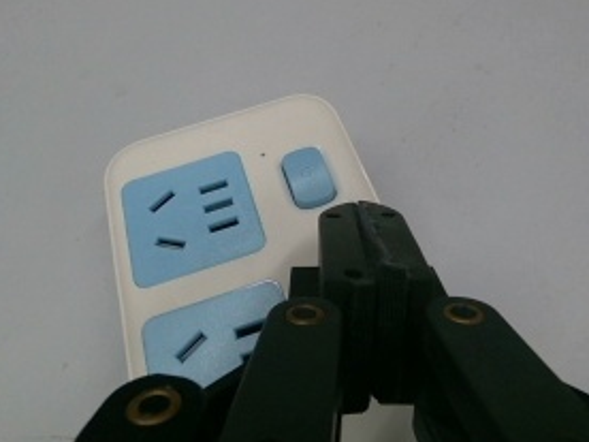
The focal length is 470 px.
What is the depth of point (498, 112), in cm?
17.0
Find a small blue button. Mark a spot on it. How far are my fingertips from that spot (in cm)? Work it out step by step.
Where the fingertips would meet: pixel (364, 272), depth ≈ 11.4 cm
Small blue button: pixel (306, 174), depth ≈ 12.6 cm
Ahead = object depth - fingertip depth = 12.6 - 11.4 = 1.2 cm
Right of the fingertips ≈ -1.5 cm
Down from the fingertips ≈ -2.6 cm
Distance = sqrt(ahead^2 + right^2 + down^2) = sqrt(1.2^2 + (-1.5)^2 + (-2.6)^2) = 3.2 cm
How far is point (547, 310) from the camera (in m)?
0.135
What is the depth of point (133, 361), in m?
0.106
